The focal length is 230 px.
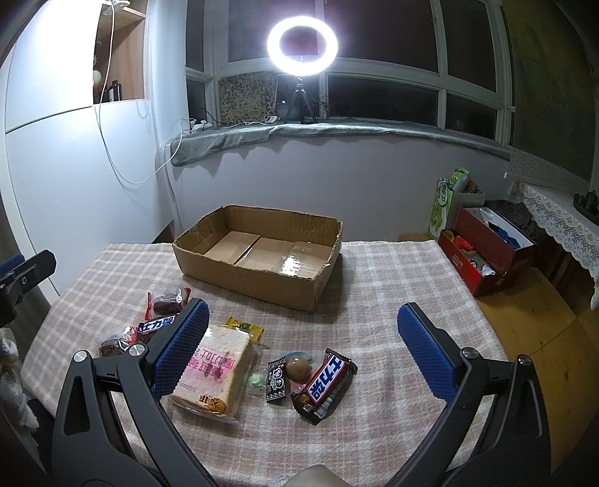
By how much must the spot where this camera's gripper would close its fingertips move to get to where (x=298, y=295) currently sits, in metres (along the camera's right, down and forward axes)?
(-0.003, 0.037, 0.158)

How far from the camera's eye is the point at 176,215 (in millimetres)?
872

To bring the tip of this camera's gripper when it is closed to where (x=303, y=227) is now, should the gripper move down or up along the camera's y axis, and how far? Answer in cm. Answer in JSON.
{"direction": "up", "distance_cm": 5.5}

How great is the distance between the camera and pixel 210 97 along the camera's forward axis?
121.3cm

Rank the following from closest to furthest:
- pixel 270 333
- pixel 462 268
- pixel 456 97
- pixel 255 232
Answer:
pixel 270 333 → pixel 255 232 → pixel 462 268 → pixel 456 97

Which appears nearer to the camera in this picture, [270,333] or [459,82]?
[270,333]

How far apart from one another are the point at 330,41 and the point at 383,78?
0.777 m

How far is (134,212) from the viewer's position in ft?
2.040

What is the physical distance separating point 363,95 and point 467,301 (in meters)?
1.433

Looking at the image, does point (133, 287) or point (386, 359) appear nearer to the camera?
point (386, 359)

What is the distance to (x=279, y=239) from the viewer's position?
1.501 feet

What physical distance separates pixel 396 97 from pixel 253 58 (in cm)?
98.2

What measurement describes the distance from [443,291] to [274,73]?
1.415 m

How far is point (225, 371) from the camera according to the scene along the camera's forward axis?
0.632 ft

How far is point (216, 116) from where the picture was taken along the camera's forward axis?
50.19 inches

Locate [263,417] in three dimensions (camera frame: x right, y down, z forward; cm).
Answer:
(-3.6, 17.9, 17.6)

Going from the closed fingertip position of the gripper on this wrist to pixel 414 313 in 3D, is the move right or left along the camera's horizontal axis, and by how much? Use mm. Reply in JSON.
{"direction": "right", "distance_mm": 51}

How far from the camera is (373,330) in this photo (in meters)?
0.269

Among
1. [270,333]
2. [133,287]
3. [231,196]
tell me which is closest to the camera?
[270,333]

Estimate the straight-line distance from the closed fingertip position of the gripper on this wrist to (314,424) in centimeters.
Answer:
15.0

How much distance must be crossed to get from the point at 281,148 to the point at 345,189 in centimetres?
27.3

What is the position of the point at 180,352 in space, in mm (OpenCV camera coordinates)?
(-47, 46, 74)

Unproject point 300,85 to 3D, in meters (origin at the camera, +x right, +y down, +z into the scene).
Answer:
(-0.001, -0.569, 0.735)

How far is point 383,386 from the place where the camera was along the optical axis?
196 mm

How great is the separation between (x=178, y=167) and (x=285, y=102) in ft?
2.616

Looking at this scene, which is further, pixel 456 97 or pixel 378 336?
pixel 456 97

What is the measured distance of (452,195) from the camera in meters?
0.718
